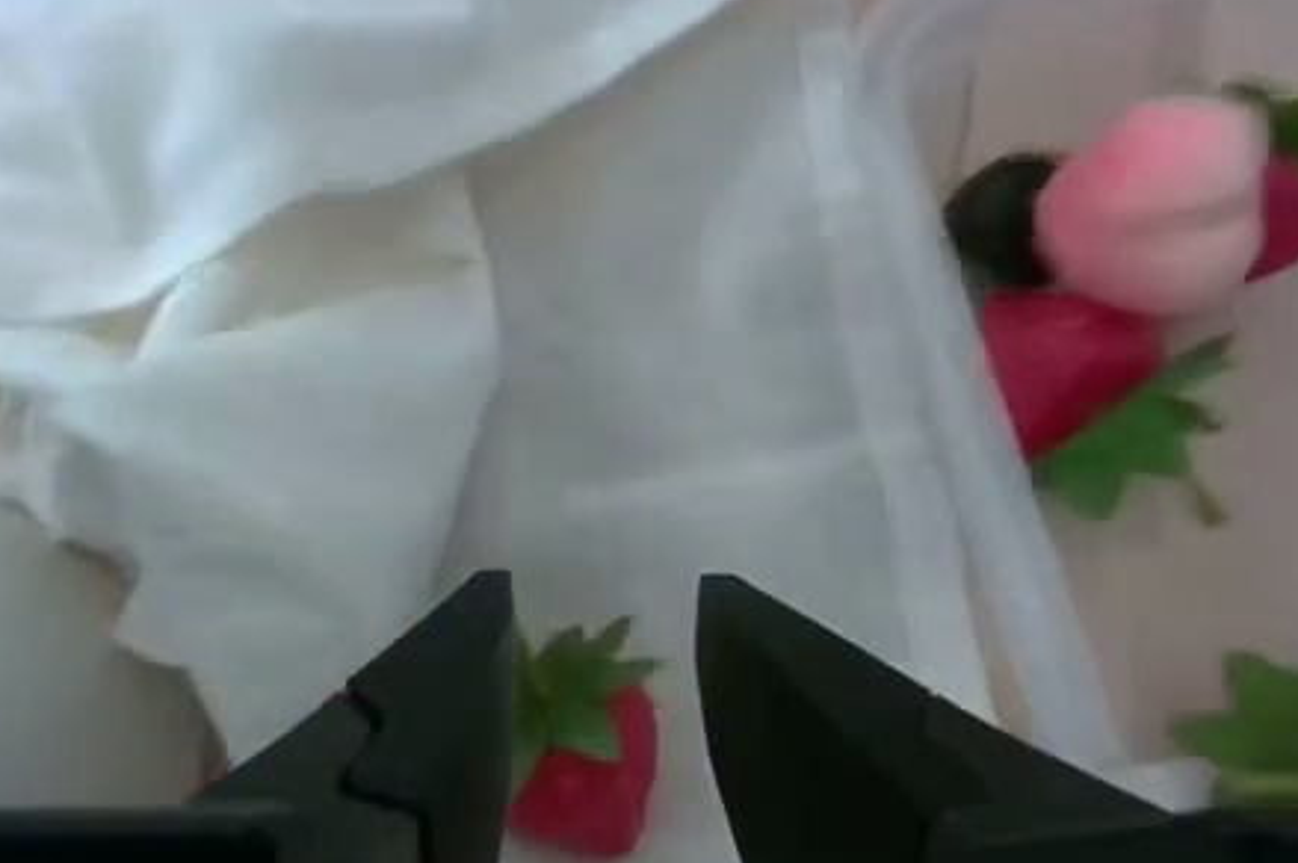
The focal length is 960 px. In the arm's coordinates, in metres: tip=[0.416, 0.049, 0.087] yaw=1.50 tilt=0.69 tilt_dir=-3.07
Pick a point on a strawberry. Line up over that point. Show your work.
Strawberry: at (583, 763)
Where the gripper would land: (621, 668)
Error right in the picture ~ -0.006 m
Error up in the picture ~ -0.016 m
Picture right, in the arm's axes = (cos(yaw), sin(yaw)) = (cos(1.50), sin(1.50)) = (0.071, 0.997)
Picture up, in the arm's axes = (-sin(yaw), cos(yaw)) = (-0.997, 0.071)
Move = error right * picture right + error up * picture up = -0.006 * (0.071, 0.997) + (-0.016) * (-0.997, 0.071) = (0.016, -0.007) m
New position = tip + move = (0.416, 0.049) + (0.016, -0.007) = (0.432, 0.042) m
Distance to move = sqrt(0.016**2 + (-0.007)**2) = 0.017 m
Lined up already (within 0.02 m)? 0.017 < 0.02, so yes
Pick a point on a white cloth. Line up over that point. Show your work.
White cloth: at (246, 232)
Where the gripper would land: (621, 668)
Error right in the picture ~ -0.056 m
Error up in the picture ~ 0.065 m
Picture right, in the arm's axes = (cos(yaw), sin(yaw)) = (cos(1.50), sin(1.50)) = (0.071, 0.997)
Picture up, in the arm's axes = (-sin(yaw), cos(yaw)) = (-0.997, 0.071)
Move = error right * picture right + error up * picture up = -0.056 * (0.071, 0.997) + 0.065 * (-0.997, 0.071) = (-0.069, -0.051) m
New position = tip + move = (0.416, 0.049) + (-0.069, -0.051) = (0.347, -0.002) m
Distance to move = sqrt((-0.069)**2 + (-0.051)**2) = 0.086 m
Lined up already (within 0.02 m)? 0.086 >= 0.02, so no
